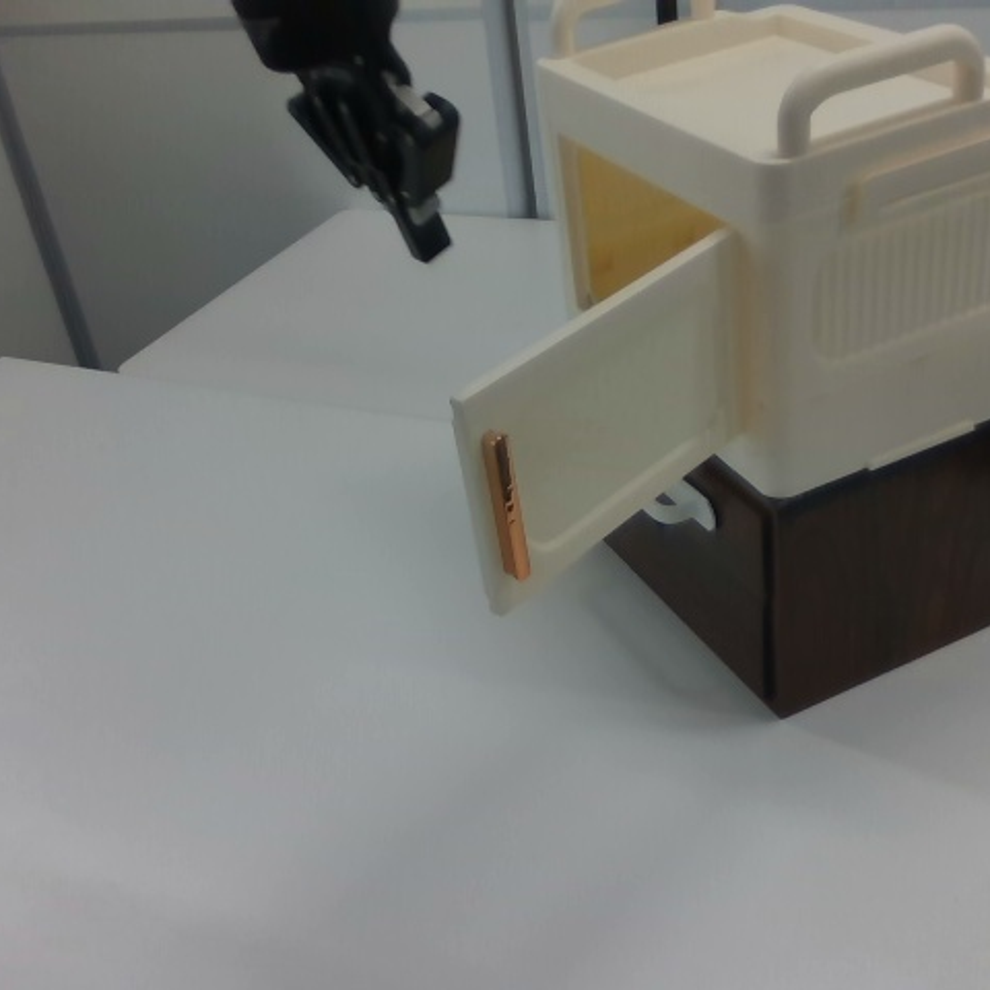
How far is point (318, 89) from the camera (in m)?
0.634
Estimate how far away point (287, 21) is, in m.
0.575
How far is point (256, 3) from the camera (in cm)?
57.3
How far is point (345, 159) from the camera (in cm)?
66.0
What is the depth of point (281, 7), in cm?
57.1
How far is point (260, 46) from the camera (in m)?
0.595
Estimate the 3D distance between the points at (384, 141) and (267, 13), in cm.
8.5
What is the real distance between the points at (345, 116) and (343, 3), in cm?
5.9
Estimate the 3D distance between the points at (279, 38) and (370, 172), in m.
0.094
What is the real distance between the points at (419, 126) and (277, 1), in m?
0.084
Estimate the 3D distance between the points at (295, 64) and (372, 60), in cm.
3.6
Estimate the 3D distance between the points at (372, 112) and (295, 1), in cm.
6.6
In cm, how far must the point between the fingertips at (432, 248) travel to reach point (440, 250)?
0.8
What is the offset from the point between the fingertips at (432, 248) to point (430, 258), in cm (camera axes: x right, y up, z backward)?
-0.1, -0.7, 0.8
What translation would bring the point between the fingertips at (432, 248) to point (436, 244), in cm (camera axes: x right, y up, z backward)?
0.3, -0.1, 1.7
